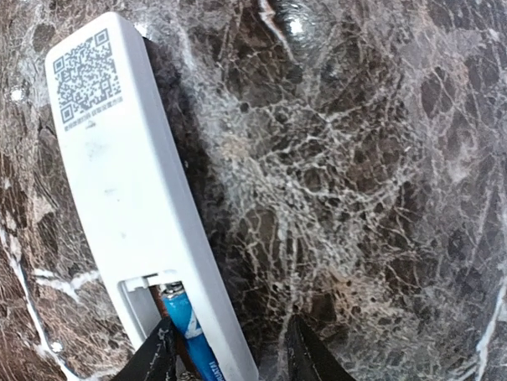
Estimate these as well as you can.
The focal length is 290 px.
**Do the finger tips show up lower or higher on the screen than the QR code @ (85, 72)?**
Lower.

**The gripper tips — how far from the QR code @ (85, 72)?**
Roughly 4.0 in.

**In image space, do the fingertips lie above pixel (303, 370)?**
Yes.

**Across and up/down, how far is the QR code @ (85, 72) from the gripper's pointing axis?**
Left 1.9 in / up 3.3 in.

